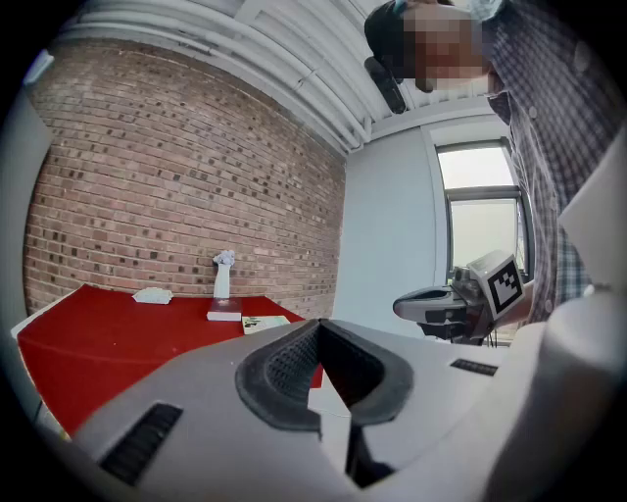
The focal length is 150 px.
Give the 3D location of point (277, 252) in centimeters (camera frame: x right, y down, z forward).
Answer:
(-30.7, 3.3, 118.9)

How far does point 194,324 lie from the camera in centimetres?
46.9

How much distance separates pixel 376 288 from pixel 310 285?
2.263 ft

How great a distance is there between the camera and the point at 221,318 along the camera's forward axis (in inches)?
22.13

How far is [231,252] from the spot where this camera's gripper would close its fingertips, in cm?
92.5

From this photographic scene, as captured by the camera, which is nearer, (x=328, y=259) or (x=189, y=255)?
(x=189, y=255)

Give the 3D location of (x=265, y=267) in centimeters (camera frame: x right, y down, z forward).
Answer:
(-38.9, 14.6, 110.8)

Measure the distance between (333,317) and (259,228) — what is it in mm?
1357

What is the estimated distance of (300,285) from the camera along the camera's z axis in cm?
136.4

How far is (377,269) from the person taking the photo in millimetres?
1466

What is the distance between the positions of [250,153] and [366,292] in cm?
168.9

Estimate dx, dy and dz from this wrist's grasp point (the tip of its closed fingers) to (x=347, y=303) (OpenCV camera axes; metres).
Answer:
(0.366, 0.587, 1.525)

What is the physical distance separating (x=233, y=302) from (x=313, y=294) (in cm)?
91.8

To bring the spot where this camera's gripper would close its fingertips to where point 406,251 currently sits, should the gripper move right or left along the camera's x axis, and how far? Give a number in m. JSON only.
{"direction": "right", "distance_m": 0.866}

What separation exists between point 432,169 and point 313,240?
1.432m

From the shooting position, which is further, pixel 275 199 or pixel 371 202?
pixel 371 202

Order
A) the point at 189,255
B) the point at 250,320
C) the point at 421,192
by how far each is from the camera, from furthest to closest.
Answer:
the point at 421,192
the point at 189,255
the point at 250,320

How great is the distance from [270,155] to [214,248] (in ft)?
2.843

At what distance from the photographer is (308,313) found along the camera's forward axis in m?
1.441

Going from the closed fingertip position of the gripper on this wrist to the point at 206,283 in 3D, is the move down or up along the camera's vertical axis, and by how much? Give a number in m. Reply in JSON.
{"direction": "down", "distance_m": 0.172}

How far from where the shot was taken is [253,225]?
3.382 ft

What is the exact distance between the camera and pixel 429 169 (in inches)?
46.44

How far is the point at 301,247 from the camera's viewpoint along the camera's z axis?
1.365 metres

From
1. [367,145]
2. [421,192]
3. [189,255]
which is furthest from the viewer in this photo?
[367,145]

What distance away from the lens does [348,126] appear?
1.471m

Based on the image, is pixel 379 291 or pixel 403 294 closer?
pixel 403 294

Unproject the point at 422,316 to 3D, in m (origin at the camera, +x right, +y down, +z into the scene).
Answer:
(0.154, 0.098, 0.174)
